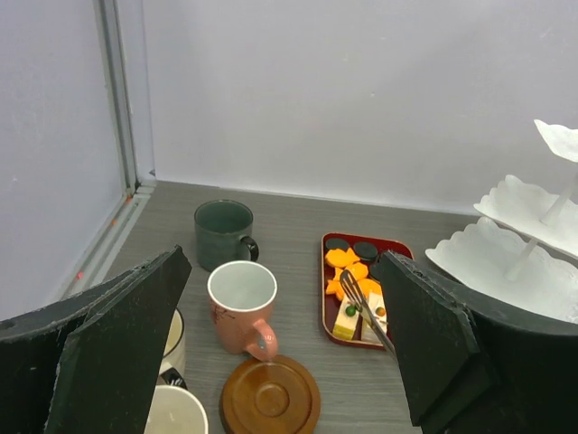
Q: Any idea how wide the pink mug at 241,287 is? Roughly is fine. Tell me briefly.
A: Around 7 centimetres across.
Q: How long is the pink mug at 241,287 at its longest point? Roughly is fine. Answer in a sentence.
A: That's around 11 centimetres.
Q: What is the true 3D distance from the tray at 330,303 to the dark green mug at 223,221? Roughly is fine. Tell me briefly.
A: Somewhere around 22 centimetres.
